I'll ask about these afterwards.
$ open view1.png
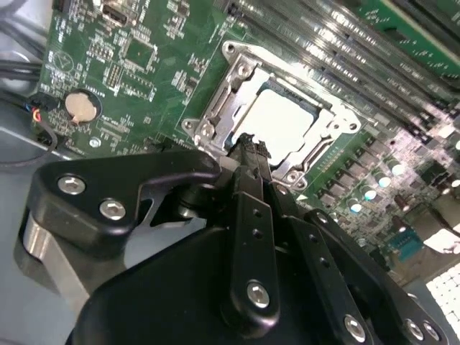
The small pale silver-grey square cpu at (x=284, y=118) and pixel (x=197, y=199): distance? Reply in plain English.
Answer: Approximately 3.7 in.
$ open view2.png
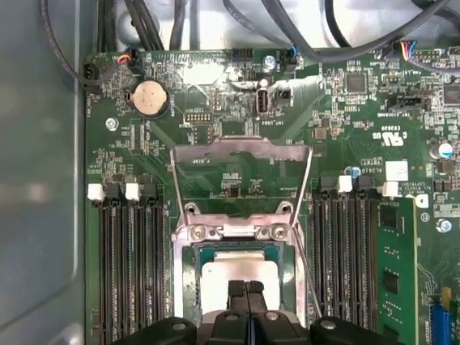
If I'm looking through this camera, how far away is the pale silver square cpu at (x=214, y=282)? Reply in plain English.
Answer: Roughly 7.0 in.
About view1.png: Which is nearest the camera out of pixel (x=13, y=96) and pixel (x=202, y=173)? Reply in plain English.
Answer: It's pixel (x=202, y=173).
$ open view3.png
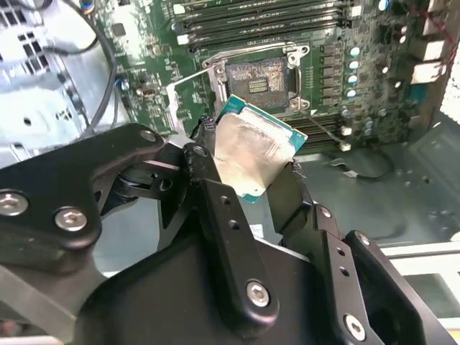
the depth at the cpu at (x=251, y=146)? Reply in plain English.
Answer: Its depth is about 5.7 in.
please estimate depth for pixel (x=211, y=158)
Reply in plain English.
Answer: 4.5 in or so.
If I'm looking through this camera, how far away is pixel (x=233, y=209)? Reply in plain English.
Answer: Pixel (x=233, y=209) sits about 3.4 in away.
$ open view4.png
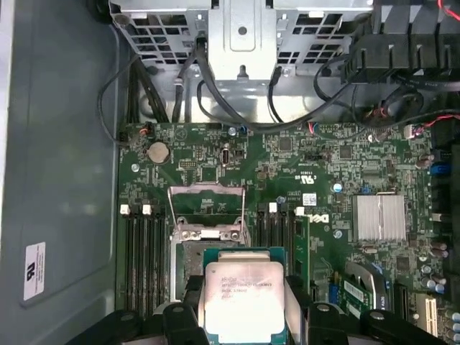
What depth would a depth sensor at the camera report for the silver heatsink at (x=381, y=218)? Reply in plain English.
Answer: Somewhere near 10.3 in.
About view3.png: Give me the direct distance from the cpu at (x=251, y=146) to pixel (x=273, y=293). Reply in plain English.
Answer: I'd say 3.5 in.
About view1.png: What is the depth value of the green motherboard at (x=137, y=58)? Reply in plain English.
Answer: Depth: 6.7 in.
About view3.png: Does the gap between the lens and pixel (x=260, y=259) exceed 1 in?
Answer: yes
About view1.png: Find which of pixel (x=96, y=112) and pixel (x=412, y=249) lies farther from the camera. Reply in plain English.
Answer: pixel (x=412, y=249)
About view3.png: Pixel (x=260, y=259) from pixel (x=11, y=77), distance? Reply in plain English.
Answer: 10.7 in
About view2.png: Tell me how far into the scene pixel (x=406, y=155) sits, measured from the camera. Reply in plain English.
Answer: Maybe 7.5 in.
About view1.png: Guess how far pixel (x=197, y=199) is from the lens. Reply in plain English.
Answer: The depth is 4.3 in.
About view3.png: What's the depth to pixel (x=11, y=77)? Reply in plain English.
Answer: Close to 9.3 in.
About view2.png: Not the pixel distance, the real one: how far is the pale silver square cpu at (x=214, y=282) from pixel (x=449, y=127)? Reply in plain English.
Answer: About 6.5 in.
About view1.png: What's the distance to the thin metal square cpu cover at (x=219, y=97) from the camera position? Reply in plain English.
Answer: The thin metal square cpu cover at (x=219, y=97) sits about 6.9 in away.
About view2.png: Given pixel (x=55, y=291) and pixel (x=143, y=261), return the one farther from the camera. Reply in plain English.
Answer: Pixel (x=143, y=261), by depth.
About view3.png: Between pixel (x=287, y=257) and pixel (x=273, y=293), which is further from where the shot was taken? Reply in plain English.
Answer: Farther: pixel (x=287, y=257)
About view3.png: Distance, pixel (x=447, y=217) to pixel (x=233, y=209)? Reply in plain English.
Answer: Approximately 8.4 in.
